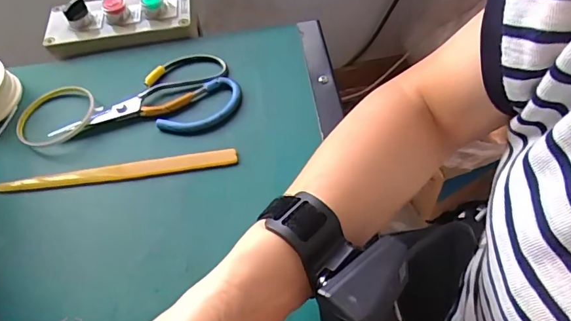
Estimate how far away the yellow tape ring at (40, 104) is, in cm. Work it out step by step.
Edges: (17, 136), (94, 98)
True size across the line of sight ≈ 9.0 cm
Size in pixels = sqrt((94 - 17)^2 + (136 - 98)^2) = 86 px
Focal length ≈ 440 px
Depth = focal length * true size / size in pixels = 440 * 9.0 / 86 = 46.0 cm
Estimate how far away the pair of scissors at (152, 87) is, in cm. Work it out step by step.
Edges: (48, 136), (221, 58)
True size across the line of sight ≈ 20.5 cm
Size in pixels = sqrt((221 - 48)^2 + (136 - 58)^2) = 190 px
Depth = focal length * true size / size in pixels = 440 * 20.5 / 190 = 47.5 cm
